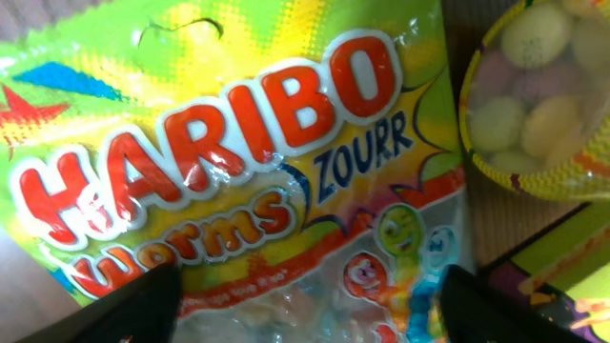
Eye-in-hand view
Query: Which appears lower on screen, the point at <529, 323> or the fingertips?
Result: the point at <529, 323>
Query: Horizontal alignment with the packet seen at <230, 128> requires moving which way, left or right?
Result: left
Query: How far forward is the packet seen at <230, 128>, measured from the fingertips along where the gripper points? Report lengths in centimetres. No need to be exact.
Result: 1
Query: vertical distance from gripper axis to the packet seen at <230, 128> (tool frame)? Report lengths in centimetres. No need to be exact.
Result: up by 5
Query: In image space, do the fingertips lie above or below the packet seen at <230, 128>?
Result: below
